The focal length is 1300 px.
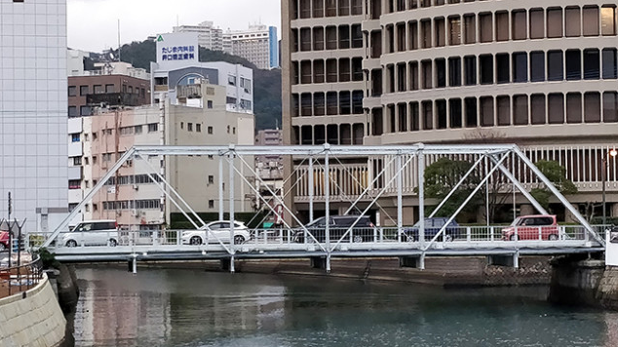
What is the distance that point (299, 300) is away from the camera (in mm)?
71799

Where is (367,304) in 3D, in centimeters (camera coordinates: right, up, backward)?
(311, -691, -6874)

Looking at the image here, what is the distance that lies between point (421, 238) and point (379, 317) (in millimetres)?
4698

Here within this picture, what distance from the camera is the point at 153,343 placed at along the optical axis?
50.6 meters

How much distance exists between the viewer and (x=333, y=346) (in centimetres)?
4975

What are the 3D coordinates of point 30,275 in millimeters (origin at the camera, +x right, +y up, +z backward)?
(-9924, -3634, -46240)

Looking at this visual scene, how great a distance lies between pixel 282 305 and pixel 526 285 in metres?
18.5

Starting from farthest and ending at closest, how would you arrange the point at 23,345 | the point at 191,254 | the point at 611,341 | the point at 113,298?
the point at 113,298 > the point at 191,254 > the point at 611,341 > the point at 23,345

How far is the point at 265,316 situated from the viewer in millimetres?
62293

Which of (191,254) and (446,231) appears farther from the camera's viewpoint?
(446,231)

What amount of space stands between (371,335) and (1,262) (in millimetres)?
18130

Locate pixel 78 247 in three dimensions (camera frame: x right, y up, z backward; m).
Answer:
(-10.79, -3.45, -60.69)

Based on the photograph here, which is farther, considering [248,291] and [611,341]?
[248,291]

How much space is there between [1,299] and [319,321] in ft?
84.3

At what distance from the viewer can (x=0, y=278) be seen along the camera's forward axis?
4538 centimetres

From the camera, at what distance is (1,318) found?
35366 millimetres

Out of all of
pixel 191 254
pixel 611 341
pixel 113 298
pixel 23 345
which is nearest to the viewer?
pixel 23 345

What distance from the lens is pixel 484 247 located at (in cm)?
6415

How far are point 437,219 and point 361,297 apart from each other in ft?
29.3

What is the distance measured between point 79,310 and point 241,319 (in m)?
9.53

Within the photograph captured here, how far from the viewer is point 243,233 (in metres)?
70.2

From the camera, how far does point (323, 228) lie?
76211 mm
